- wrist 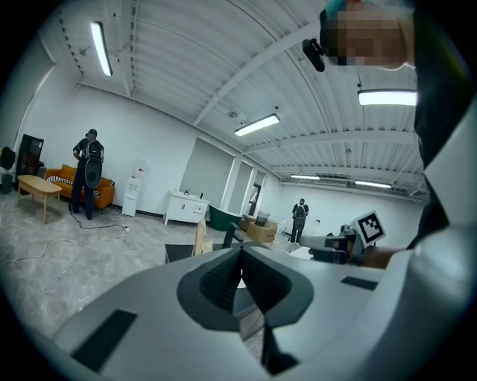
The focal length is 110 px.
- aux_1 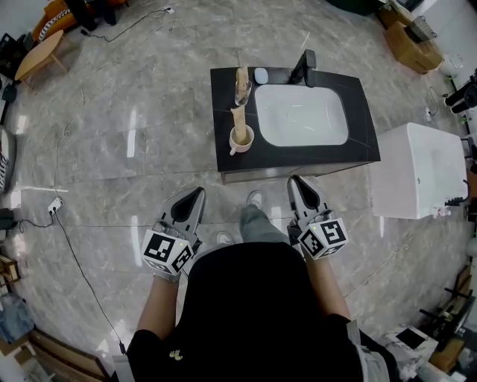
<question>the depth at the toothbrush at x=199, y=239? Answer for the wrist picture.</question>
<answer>0.46 m.</answer>
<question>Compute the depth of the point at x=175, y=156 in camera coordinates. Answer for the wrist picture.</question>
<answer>2.70 m.</answer>
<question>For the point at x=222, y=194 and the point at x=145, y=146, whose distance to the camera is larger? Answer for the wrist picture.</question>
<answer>The point at x=222, y=194.</answer>
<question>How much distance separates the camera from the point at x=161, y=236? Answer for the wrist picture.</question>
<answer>1.77 m.</answer>
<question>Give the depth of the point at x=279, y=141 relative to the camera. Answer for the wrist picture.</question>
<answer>2.77 m.</answer>
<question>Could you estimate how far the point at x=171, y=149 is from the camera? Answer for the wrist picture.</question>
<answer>2.61 m.</answer>
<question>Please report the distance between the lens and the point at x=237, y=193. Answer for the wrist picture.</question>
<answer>4.23 m.</answer>
